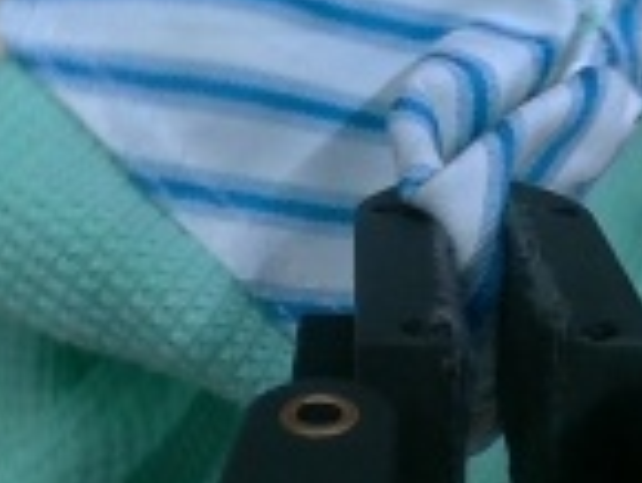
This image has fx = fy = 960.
Operator: If I'm looking through this camera, how far away is the striped cloth at pixel (x=374, y=59)? In centimeters, please. Just the number.
Robot: 11.0
Operator: i need the depth for the spot at pixel (x=577, y=161)
In centimeters, please. Just the number.
Robot: 11.3
Operator: Is the camera closer to the green cloth at pixel (x=28, y=316) than to the spot at pixel (x=42, y=356)?
Robot: Yes
Operator: Range to the spot at pixel (x=493, y=370)? In centimeters, please. Just the number.
Robot: 9.3
Operator: For this image, determine the depth of the spot at pixel (x=560, y=139). In centimeters, please. Just the number.
Robot: 11.0
Operator: Report the point-to-point distance between the green cloth at pixel (x=28, y=316) and the striped cloth at pixel (x=374, y=59). In centimeters, please. Just the number.
Robot: 4.7
Operator: Depth of the spot at pixel (x=126, y=219) from the viewer? In centimeters, please. Just the number.
Robot: 10.0
